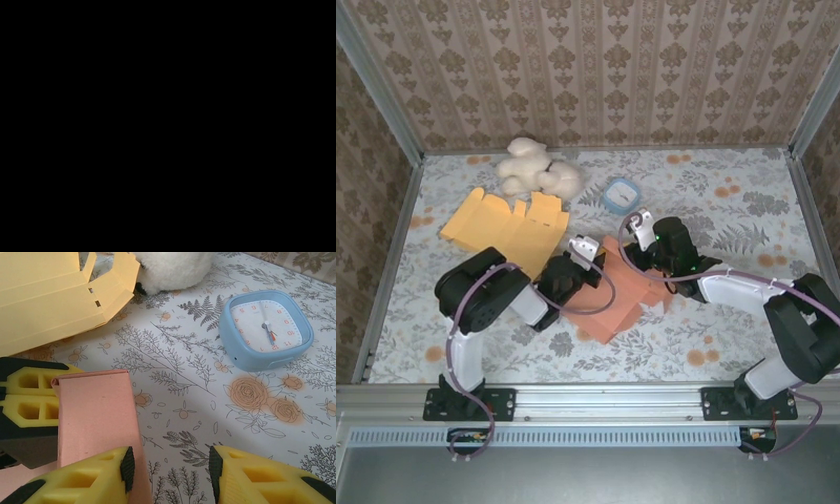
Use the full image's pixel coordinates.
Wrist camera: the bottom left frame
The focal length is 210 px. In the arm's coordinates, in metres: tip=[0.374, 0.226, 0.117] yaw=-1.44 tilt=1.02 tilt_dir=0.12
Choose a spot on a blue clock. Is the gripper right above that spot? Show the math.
Blue clock: at (265, 328)
Where the gripper would land: (169, 483)
Gap right in the picture ≈ 0.112 m
Gap up in the picture ≈ 0.155 m
Picture right, in the arm's axes = (cos(yaw), sin(yaw)) = (cos(-1.44), sin(-1.44)) = (0.130, -0.991)
Picture up, in the arm's axes = (-sin(yaw), cos(yaw)) = (0.991, 0.130)
Move = gap right × picture right + gap up × picture up = 0.112 × (0.130, -0.991) + 0.155 × (0.991, 0.130) = (0.168, -0.091) m
Goal = tip + move = (0.374, 0.226) + (0.168, -0.091) = (0.542, 0.135) m
Distance to move = √(0.168² + (-0.091)²) = 0.191 m
Lined up (within 0.02 m)? 0.191 ≥ 0.02, so no
